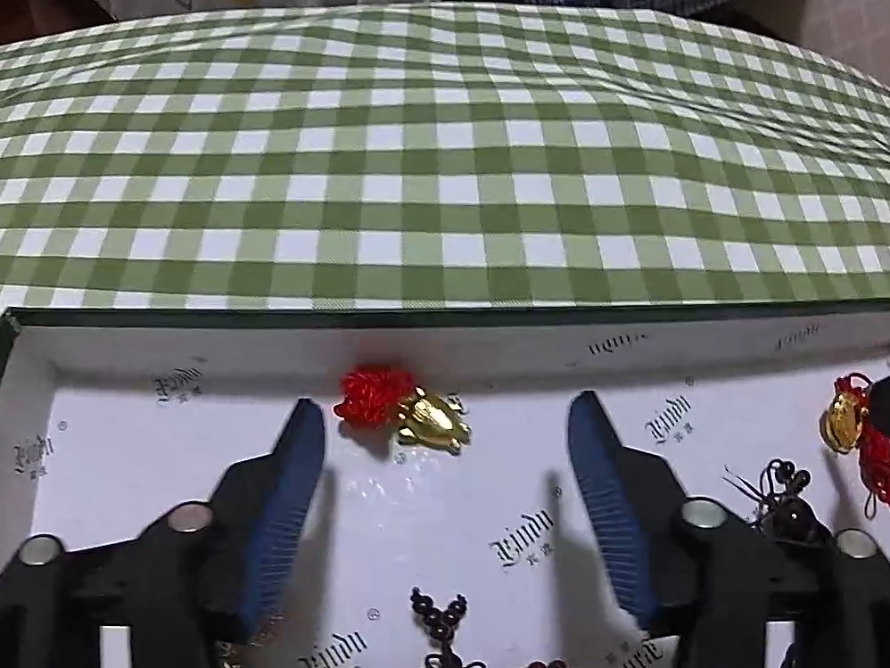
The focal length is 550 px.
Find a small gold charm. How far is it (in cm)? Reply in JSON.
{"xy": [428, 418], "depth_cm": 14.8}
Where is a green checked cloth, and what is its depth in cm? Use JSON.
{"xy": [398, 157], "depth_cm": 21.6}
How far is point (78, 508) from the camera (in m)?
0.121
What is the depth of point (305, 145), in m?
0.218
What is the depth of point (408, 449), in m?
0.146
